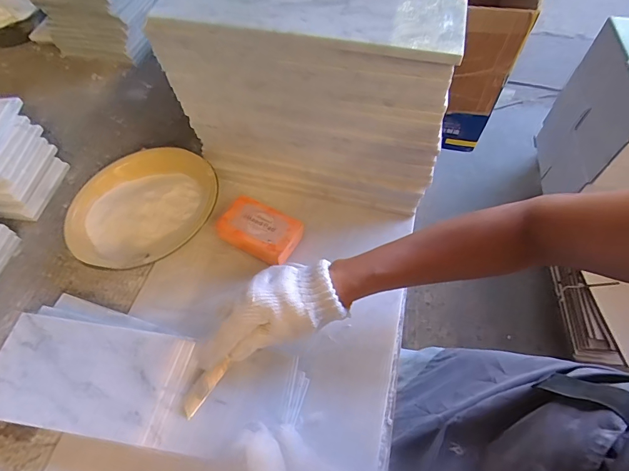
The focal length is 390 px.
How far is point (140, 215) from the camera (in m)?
0.47
